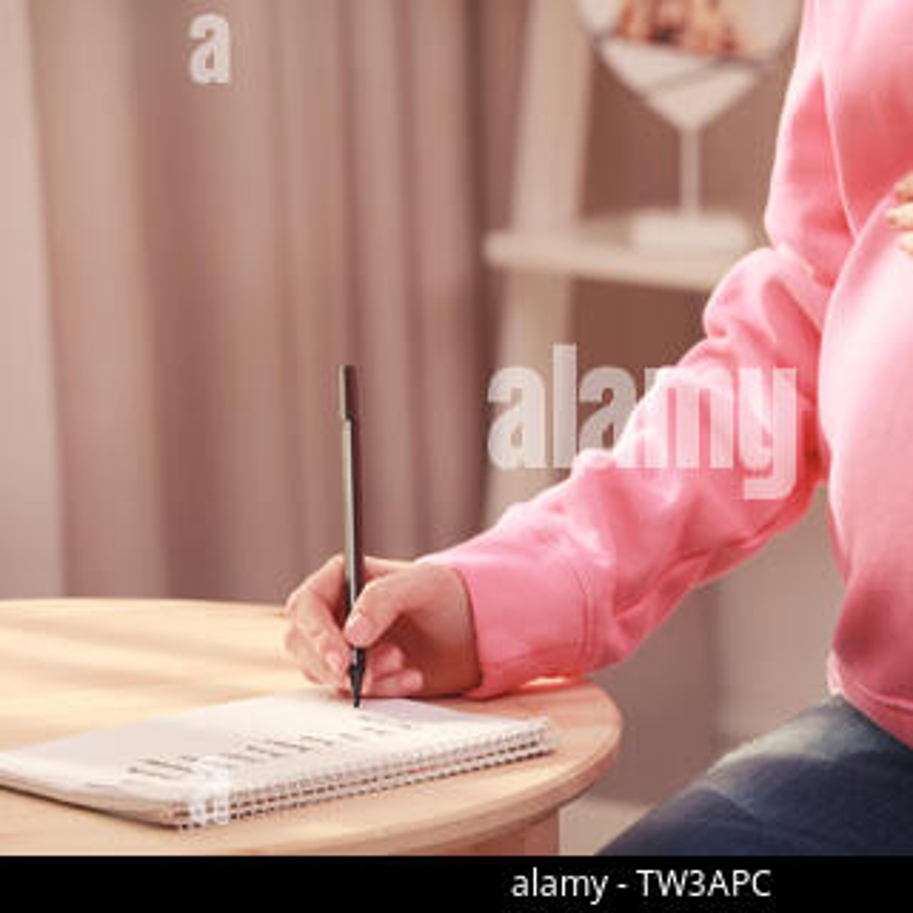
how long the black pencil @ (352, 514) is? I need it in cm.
around 17 centimeters
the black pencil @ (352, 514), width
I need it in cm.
around 1 centimeter
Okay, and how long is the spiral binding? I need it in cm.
around 19 centimeters
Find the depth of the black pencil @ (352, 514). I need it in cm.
around 147 centimeters
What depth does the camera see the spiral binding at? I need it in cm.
around 137 centimeters
